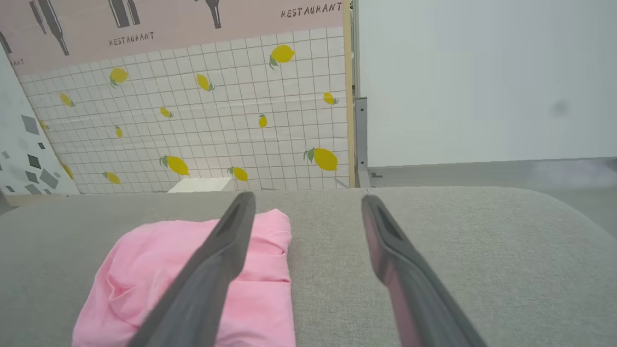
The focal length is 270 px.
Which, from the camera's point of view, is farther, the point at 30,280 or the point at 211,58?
the point at 211,58

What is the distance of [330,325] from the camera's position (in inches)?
9.29

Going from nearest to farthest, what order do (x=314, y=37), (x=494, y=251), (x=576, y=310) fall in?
(x=576, y=310) → (x=494, y=251) → (x=314, y=37)

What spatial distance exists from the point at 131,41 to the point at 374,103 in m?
0.85

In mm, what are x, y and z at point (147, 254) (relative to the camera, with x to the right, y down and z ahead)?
(-155, 79, 253)

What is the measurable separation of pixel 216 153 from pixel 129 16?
514 mm

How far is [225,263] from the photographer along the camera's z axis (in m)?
0.08

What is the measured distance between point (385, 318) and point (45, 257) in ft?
1.50

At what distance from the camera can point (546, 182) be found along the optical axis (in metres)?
1.05

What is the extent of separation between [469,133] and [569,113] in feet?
1.04

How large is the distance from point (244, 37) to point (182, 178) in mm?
603

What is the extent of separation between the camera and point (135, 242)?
259 millimetres

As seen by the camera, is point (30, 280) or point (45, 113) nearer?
point (30, 280)

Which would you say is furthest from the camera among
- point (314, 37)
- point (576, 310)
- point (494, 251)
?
point (314, 37)

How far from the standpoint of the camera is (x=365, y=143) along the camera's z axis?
3.414ft

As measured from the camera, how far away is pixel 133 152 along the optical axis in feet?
3.48

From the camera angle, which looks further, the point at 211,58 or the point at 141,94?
the point at 141,94

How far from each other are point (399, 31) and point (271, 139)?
1.786 feet

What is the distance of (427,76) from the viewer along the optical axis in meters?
0.93

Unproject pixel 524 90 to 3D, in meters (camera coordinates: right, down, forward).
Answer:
(0.720, -0.277, 0.911)

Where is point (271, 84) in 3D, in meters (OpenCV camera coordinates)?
(-0.120, -0.284, 0.866)

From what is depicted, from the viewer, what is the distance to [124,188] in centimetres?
116.1

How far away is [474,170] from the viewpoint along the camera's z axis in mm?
1065
